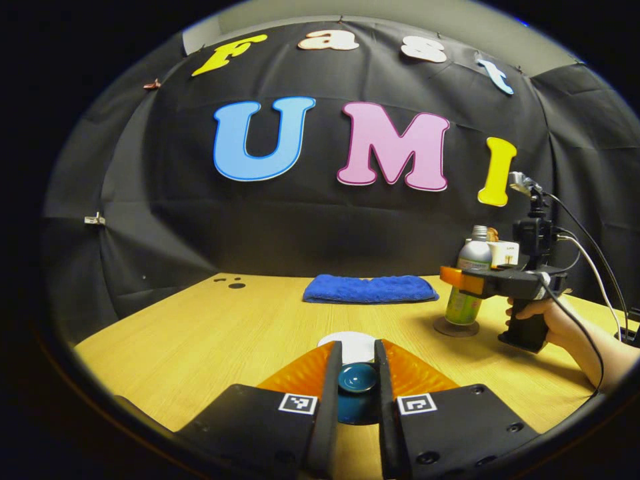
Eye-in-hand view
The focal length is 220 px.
| Distance (the spot at (339, 175), the spot at (241, 381)) (millimetres) | 604 |
| range to the spot at (298, 329) (millimetres) | 363 |
| estimated depth of the spot at (339, 175) (millimetres) | 602 |
| the spot at (401, 390) depth estimate (millimetres) | 70 |
